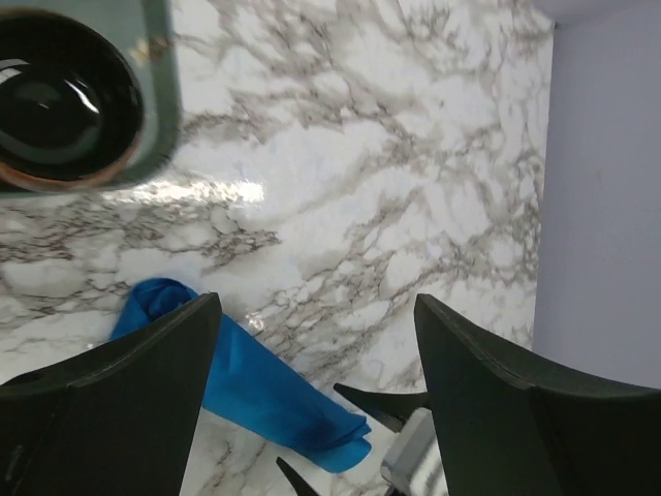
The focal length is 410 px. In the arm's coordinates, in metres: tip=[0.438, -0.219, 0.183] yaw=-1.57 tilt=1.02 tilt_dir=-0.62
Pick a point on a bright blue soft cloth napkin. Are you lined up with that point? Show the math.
Bright blue soft cloth napkin: at (253, 390)
Spot straight below the gripper: (152, 260)
Error right in the picture: about 0.055 m
Error up in the picture: about -0.097 m
Picture right, in the arm's axes = (cos(yaw), sin(yaw)) = (cos(-1.57), sin(-1.57)) = (0.001, -1.000)
Picture up, in the arm's axes = (-sin(yaw), cos(yaw)) = (1.000, 0.001)
Move = error right * picture right + error up * picture up = 0.055 * (0.001, -1.000) + (-0.097) * (1.000, 0.001) = (-0.097, -0.055) m
New position = tip + move = (0.438, -0.219) + (-0.097, -0.055) = (0.341, -0.274) m
Length of the move = sqrt((-0.097)^2 + (-0.055)^2) = 0.112 m
Lined up (within 0.02 m)? 0.112 >= 0.02, so no
